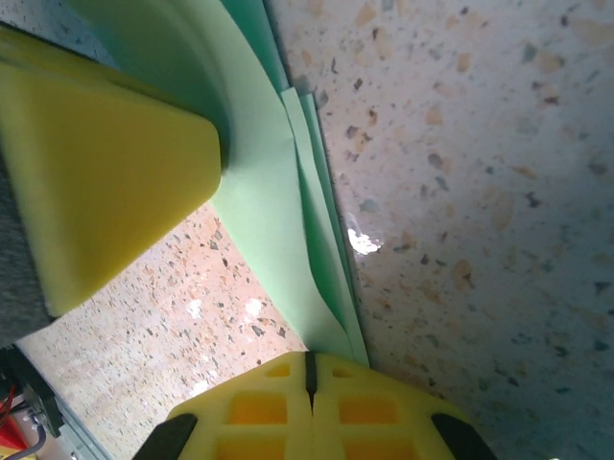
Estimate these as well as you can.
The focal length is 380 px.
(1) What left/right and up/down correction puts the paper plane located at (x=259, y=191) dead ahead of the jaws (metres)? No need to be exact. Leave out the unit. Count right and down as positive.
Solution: (-0.01, -0.04)
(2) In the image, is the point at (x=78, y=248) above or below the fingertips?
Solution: above
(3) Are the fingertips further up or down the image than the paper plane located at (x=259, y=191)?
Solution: down
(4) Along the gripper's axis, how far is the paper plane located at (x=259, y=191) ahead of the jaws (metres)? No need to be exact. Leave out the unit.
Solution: 0.01
